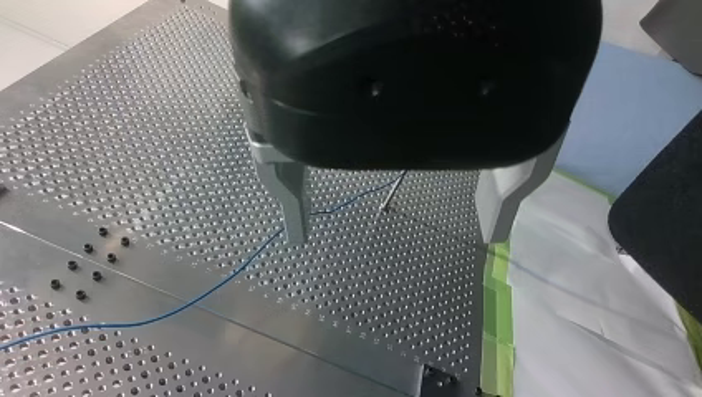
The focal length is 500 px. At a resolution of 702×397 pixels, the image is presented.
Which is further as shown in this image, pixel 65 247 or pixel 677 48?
pixel 677 48

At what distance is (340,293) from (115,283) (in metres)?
0.284

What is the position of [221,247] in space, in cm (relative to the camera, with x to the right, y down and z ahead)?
(-18.4, 4.5, 68.3)

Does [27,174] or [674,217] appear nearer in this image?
[27,174]

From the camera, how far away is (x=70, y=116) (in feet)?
2.447

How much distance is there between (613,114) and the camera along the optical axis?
1.339 metres

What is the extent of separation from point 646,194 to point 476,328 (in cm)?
53.3

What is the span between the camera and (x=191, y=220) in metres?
0.695

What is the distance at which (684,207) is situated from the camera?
37.86 inches

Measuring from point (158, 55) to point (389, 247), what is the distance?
21.75 inches

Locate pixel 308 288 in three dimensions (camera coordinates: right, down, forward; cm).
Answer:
(-6.6, 10.2, 69.0)

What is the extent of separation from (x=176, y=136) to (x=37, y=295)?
331 millimetres

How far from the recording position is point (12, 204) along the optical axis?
24.21 inches

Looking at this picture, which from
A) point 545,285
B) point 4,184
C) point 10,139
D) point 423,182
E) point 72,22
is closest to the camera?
point 4,184

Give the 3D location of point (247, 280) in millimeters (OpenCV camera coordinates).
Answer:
(-144, 87, 663)

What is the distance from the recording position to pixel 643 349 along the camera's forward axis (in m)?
0.866

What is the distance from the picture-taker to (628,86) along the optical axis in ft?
4.498

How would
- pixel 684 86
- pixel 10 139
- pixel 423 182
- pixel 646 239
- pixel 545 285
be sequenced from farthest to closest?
pixel 684 86 > pixel 646 239 > pixel 423 182 > pixel 545 285 > pixel 10 139

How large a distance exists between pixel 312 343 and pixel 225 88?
52.5cm

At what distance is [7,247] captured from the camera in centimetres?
57.6

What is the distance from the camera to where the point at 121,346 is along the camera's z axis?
0.548 metres

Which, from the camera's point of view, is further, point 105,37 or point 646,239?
point 646,239

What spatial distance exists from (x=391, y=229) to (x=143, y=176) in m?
0.387
